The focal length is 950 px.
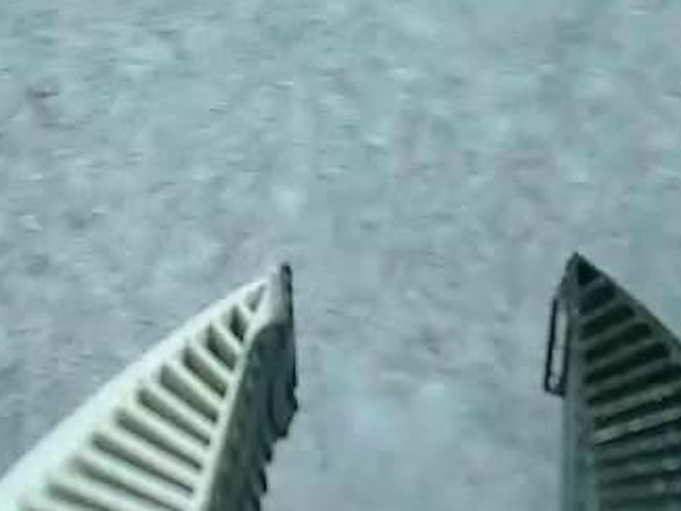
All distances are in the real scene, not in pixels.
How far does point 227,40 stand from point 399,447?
11.8 centimetres

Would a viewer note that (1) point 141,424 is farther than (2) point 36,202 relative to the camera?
No

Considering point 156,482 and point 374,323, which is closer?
point 156,482

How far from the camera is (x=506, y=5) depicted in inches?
9.98

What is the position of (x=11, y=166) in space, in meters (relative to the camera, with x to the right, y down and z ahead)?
(-0.089, -0.024, 0.263)

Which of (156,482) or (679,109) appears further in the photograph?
(679,109)

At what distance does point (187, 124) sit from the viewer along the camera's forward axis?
26.0 centimetres

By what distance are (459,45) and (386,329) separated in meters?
0.079

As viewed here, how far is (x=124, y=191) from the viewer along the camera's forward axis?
261 millimetres

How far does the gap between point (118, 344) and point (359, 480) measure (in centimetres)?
7.3

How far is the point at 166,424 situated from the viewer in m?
0.106

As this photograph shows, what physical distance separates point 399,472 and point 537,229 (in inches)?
2.85

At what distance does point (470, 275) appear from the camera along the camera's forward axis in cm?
25.3

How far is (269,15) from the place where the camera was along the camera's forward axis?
0.258 meters

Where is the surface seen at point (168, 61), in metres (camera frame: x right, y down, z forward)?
(-0.047, -0.053, 0.260)

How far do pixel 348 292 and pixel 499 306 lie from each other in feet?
0.131

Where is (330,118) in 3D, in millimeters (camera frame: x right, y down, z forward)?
(-3, -37, 257)

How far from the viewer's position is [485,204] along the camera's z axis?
0.830 ft

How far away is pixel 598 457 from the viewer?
0.097m

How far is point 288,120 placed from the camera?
0.258 metres

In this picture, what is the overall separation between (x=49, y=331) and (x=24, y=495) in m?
0.173
